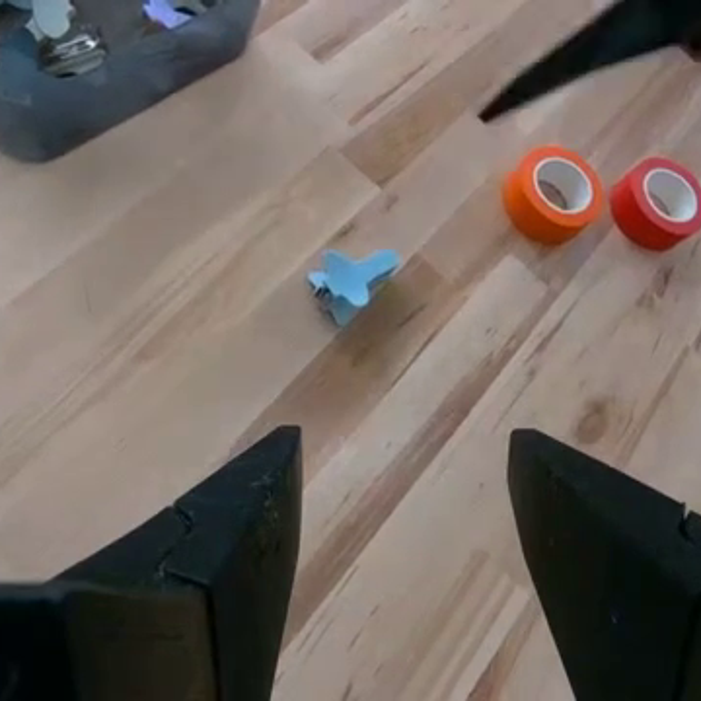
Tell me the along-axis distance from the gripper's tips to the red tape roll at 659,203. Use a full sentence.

Along where the gripper points, the separation between its tips and the red tape roll at 659,203 is 36.4 cm.

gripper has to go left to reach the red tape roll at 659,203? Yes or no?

No

